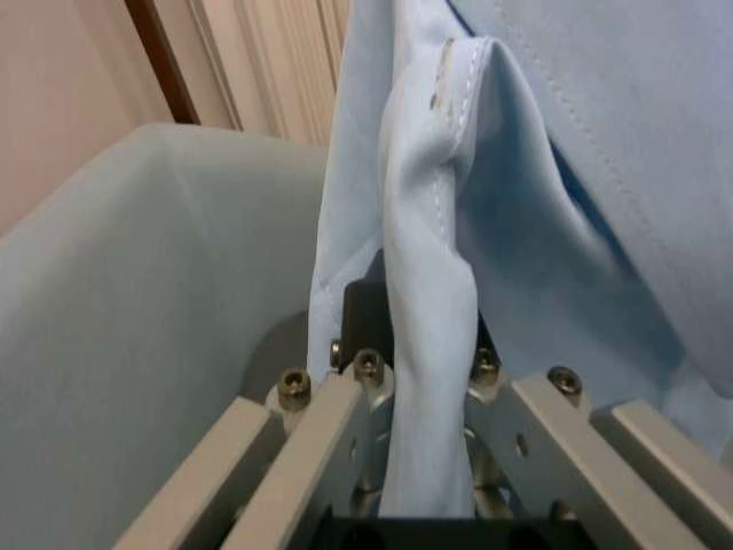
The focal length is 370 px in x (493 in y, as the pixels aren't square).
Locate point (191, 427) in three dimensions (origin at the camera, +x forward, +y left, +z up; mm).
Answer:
(605, 279, -184)

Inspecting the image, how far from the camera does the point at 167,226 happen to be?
2.009ft

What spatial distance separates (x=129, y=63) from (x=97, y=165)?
0.791 feet

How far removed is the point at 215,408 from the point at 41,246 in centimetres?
32.3

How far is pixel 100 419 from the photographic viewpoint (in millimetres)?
464

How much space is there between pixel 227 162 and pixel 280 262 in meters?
0.175

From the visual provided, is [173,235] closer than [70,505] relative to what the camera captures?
No

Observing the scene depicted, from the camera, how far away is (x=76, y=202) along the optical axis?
507 mm

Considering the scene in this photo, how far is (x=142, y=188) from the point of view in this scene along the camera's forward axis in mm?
577

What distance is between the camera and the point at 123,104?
0.697 m

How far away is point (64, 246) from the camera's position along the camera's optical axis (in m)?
0.470

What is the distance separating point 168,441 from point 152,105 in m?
0.505

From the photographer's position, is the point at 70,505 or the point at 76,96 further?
the point at 76,96

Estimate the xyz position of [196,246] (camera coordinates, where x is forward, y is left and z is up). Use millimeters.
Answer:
(669, 300, 42)

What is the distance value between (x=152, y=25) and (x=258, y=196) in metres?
0.269

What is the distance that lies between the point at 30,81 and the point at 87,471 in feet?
1.451

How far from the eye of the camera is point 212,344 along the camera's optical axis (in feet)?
2.240

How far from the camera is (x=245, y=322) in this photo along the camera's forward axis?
773mm

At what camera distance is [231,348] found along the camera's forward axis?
73.5cm

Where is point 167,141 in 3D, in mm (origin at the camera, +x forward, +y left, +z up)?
(633, 333, 175)
